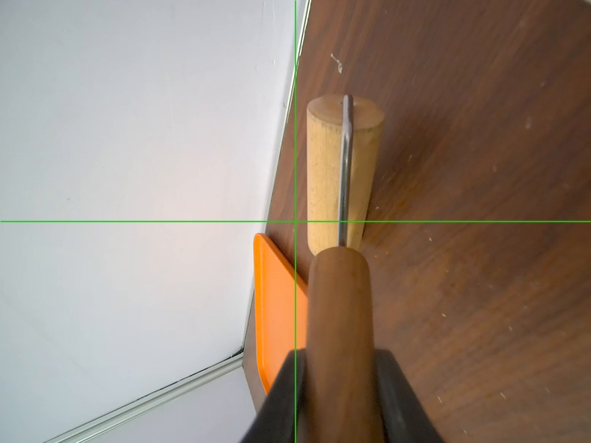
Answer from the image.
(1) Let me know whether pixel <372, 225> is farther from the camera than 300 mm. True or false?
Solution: False
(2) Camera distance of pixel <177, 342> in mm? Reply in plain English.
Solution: The distance between the lens and pixel <177, 342> is 597 mm.
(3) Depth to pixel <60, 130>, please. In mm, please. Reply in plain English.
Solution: The range from the camera to pixel <60, 130> is 244 mm.
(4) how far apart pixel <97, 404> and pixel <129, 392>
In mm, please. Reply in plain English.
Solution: Pixel <97, 404> and pixel <129, 392> sit about 61 mm from each other.
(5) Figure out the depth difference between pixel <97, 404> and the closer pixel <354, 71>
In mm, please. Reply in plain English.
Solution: Pixel <97, 404> is more remote from the camera than pixel <354, 71> by 469 mm.
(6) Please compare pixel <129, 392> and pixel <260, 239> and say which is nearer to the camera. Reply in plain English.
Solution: Of pixel <129, 392> and pixel <260, 239>, nearest the camera position is pixel <260, 239>.
